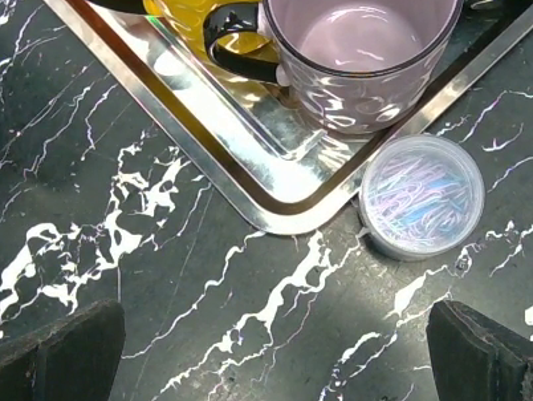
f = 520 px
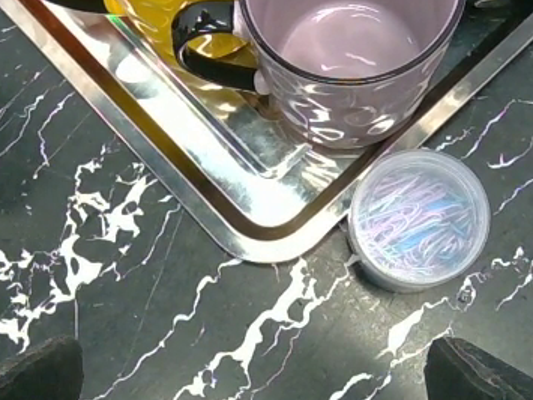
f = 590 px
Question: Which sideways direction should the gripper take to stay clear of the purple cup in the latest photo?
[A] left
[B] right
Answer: [A]

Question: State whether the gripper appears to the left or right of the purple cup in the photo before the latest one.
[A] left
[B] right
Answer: [A]

